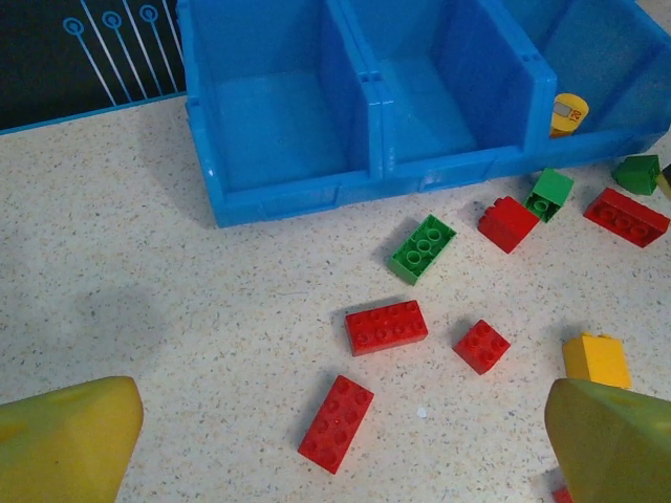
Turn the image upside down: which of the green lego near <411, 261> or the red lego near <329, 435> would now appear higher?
the red lego
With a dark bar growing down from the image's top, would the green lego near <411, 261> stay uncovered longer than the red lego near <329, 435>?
no
